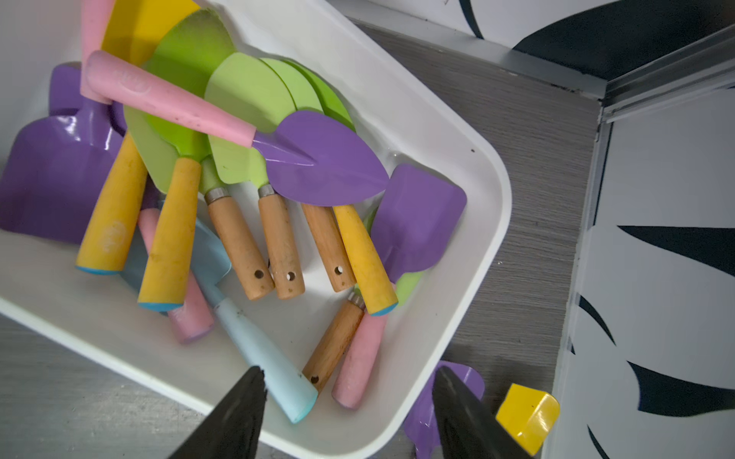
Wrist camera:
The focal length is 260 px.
State the up/down offset of the purple shovel @ (419, 424) from the gripper's pointing line in the gripper frame. Use centimetres.
18.4 centimetres down.

Required end-effector translation to the pink handle @ (116, 78)? Use centimetres.
15.3 centimetres to the left, 9.6 centimetres up, 12.3 centimetres forward.

Tell me how far the end effector's fingertips are from the white storage box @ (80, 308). Use centimetres.
19.2 centimetres.

